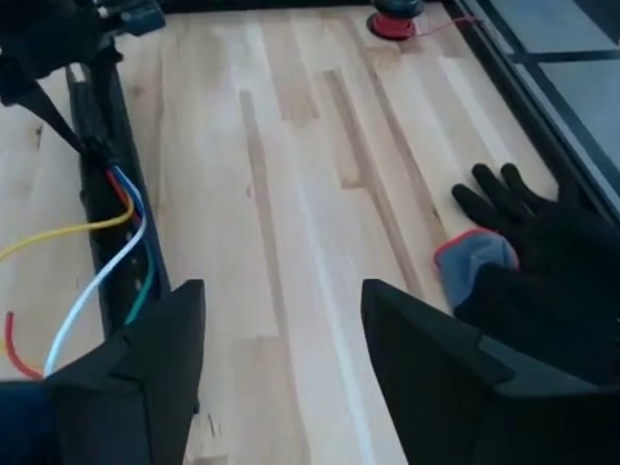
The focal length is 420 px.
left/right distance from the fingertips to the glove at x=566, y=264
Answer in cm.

Right 25.7 cm

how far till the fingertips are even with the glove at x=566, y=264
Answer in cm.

22.6 cm

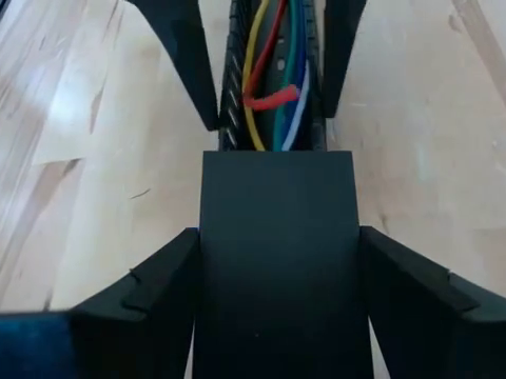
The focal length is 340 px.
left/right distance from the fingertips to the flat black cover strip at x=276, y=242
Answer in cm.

Left 0.3 cm

